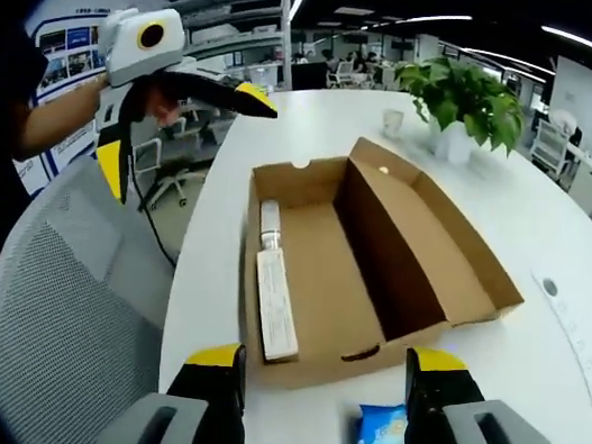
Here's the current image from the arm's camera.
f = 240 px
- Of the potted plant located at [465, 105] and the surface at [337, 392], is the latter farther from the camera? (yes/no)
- No
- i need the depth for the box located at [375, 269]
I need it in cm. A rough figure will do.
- 29 cm
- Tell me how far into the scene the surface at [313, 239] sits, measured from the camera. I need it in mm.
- 348 mm
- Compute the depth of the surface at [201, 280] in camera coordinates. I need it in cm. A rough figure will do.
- 31 cm
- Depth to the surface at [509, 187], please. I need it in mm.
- 456 mm
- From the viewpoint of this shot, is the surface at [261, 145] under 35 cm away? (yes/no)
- No
